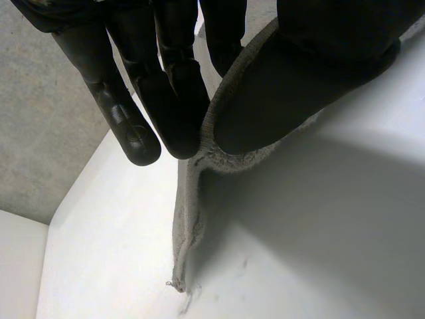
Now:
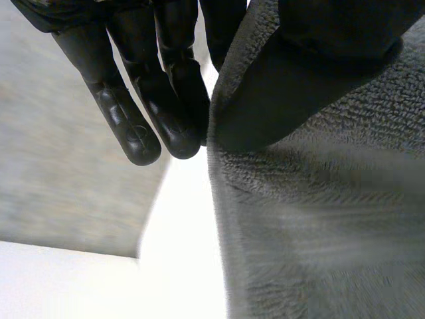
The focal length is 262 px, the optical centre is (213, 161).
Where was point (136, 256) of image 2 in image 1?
[48, 223]
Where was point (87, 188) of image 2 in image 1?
[3, 133]
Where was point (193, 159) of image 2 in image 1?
hidden
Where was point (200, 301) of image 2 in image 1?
[75, 277]
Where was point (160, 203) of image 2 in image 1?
[87, 169]
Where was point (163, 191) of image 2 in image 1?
[94, 157]
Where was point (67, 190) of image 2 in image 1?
out of view
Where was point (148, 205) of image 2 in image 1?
[76, 169]
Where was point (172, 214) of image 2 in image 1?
[90, 181]
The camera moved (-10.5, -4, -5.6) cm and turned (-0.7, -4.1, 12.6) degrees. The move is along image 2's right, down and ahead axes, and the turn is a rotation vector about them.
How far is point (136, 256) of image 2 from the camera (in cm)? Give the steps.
In image 1: (48, 223)
Lens distortion: small
Without the rotation = (48, 223) rotated by (0.7, 4.1, -12.6) degrees = (90, 248)
Parallax in x = 90 - 136 = -46 px
Pixels from centre = 90 - 213 = -123 px
Depth = (focal length * move right - pixels from centre * move ahead) / parallax = (262 * (-10.5) - (-123) * (-5.6)) / (-46) = (-2751 - 688.8) / (-46) = -3439.8 / (-46) = 74.8 cm
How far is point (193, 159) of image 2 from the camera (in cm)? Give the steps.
In image 1: hidden, so can't triangulate
Depth ≈ 60.7 cm
